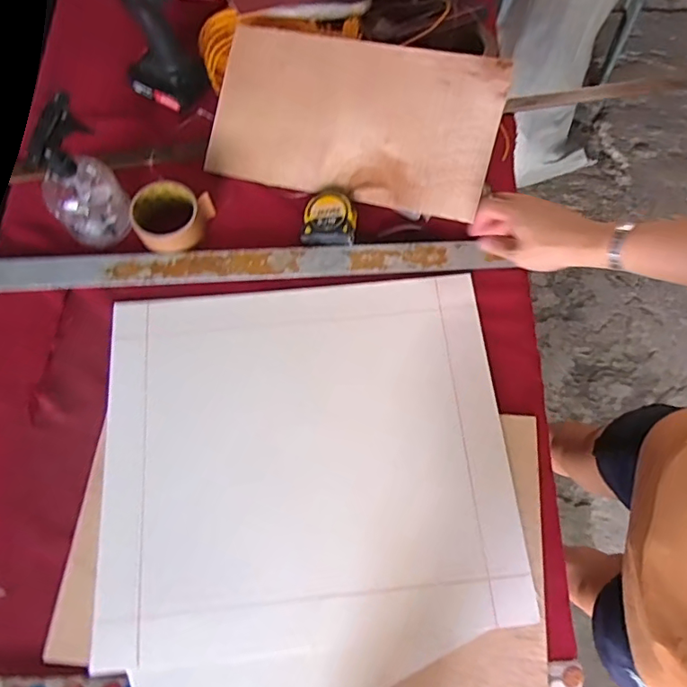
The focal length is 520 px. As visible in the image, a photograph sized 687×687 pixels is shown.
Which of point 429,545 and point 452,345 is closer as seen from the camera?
point 429,545

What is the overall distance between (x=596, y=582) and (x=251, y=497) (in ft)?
1.711

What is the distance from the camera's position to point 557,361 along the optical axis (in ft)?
4.551

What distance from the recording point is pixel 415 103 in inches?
25.98

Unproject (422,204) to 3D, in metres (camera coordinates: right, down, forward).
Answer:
(0.101, -0.178, 0.662)

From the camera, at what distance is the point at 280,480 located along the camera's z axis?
61.2 centimetres

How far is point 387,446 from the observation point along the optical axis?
62.9 cm

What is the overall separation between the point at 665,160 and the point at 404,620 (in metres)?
1.649

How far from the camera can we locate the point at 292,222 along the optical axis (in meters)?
0.698

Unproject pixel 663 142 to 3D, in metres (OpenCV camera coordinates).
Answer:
(1.002, -0.630, 1.615)

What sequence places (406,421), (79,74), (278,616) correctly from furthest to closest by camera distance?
(79,74), (406,421), (278,616)

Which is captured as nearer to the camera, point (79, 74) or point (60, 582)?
point (60, 582)

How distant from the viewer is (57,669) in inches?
20.32

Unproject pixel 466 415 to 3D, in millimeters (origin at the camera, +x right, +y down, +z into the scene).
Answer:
(148, 86, 618)

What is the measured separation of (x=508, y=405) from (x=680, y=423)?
179mm

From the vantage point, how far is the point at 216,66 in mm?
750

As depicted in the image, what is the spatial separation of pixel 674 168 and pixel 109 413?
1.727 m

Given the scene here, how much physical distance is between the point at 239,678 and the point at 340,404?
30.7 cm

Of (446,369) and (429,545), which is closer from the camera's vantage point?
(429,545)

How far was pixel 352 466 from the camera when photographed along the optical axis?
2.045 ft

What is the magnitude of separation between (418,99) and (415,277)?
22.5 centimetres

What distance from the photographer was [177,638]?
523 mm

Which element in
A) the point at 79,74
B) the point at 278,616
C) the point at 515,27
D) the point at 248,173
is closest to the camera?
the point at 278,616
